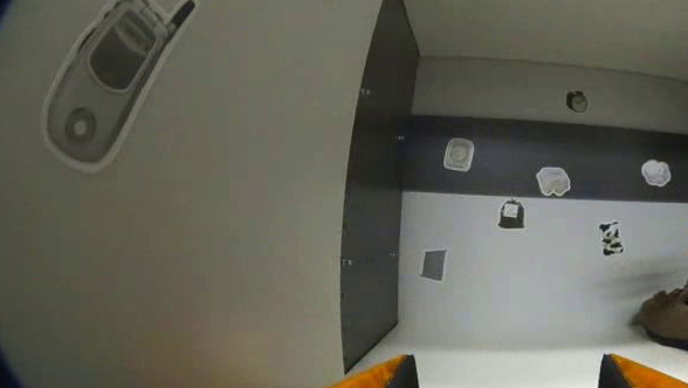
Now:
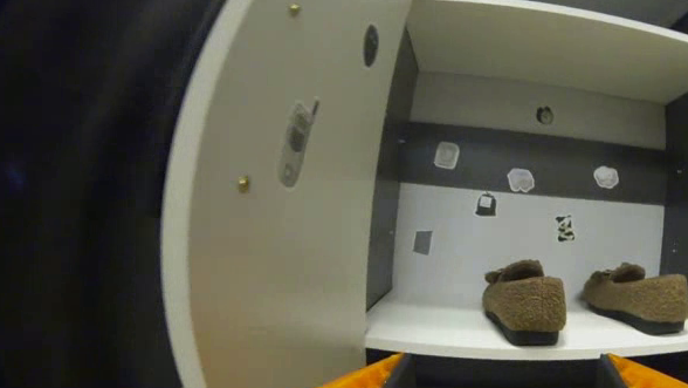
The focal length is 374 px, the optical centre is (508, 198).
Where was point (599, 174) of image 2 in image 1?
[648, 169]
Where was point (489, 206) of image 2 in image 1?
[515, 216]
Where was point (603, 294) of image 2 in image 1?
[671, 320]
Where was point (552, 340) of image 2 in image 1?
out of view
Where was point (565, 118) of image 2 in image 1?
[601, 104]
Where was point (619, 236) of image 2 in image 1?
[677, 244]
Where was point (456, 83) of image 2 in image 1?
[466, 66]
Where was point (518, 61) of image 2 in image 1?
[541, 32]
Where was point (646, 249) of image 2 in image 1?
out of view
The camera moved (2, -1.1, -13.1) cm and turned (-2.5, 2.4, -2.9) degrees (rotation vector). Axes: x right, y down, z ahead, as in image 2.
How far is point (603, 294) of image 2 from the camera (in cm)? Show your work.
Same point in image 1: (671, 320)
Lens distortion: too large to triangulate
Depth ≈ 49.5 cm
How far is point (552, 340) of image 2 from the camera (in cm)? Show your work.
Same point in image 1: out of view, so can't triangulate
Depth ≈ 36.6 cm
